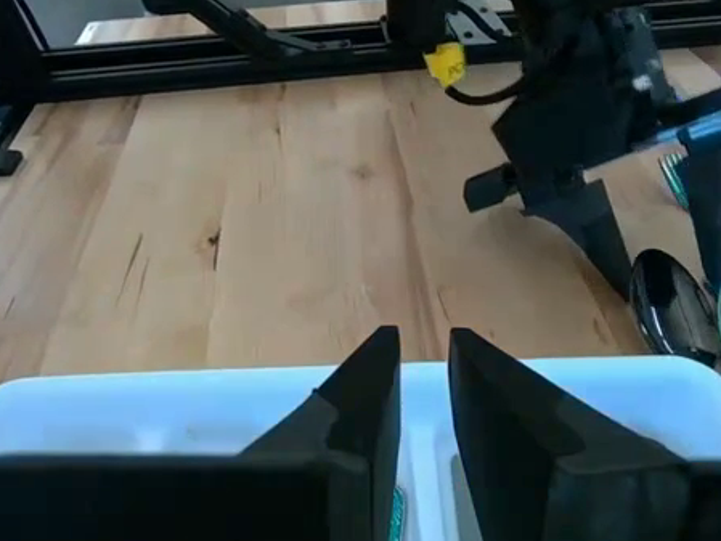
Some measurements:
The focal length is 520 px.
Input: Were the spoon at pixel [672, 304] dragged directly away from the gripper, would it drift right or left in this view?
Output: right
Input: Which direction in the camera image, left or right, would you advise sending the gripper so it ends up farther from the spoon at pixel [672, 304]?
Output: left
